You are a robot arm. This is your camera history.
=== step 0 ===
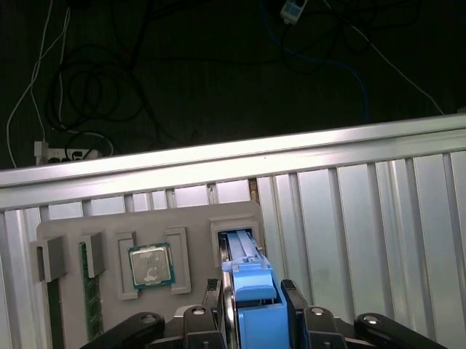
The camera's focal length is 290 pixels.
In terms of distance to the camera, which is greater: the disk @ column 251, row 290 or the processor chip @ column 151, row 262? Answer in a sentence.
Measured from the camera, the farther of the disk @ column 251, row 290 and the processor chip @ column 151, row 262 is the processor chip.
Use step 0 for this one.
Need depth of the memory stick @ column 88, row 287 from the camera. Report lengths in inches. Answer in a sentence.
The z-distance from the camera to the memory stick @ column 88, row 287 is 9.5 in.
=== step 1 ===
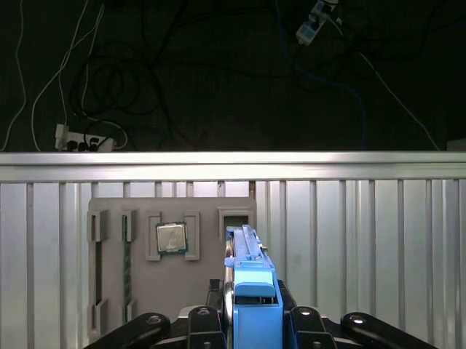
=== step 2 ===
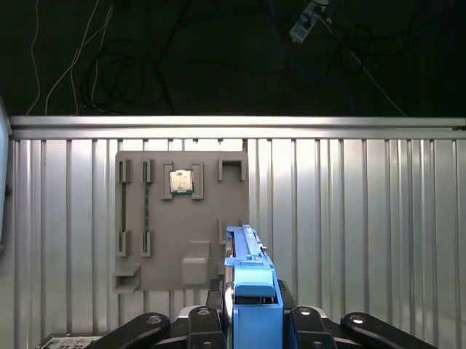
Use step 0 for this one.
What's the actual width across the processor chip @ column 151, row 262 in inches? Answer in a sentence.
A gripper closing on the processor chip @ column 151, row 262 needs an opening of about 1.4 in.
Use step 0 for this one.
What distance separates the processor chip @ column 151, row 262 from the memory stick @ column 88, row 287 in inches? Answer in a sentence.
In the real scene, the processor chip @ column 151, row 262 and the memory stick @ column 88, row 287 are separated by 2.2 in, point to point.
